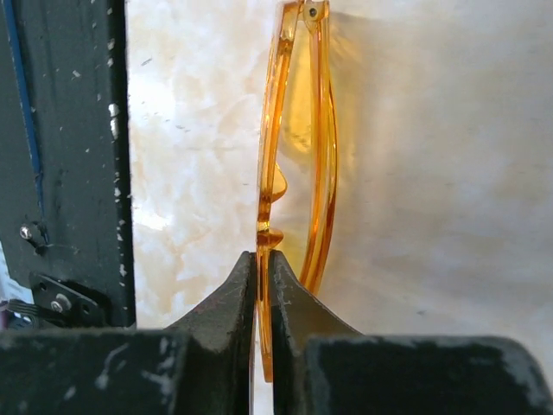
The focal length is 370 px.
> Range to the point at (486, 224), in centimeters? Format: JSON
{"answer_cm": 13.3}
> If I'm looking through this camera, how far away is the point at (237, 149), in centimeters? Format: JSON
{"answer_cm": 16.4}
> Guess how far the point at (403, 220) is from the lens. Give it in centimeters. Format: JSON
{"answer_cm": 14.5}
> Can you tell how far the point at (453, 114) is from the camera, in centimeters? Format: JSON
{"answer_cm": 12.4}
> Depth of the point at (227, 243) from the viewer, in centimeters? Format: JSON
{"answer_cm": 18.8}
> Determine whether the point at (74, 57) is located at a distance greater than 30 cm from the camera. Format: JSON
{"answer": false}
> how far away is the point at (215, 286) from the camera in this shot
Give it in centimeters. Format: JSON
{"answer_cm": 20.3}
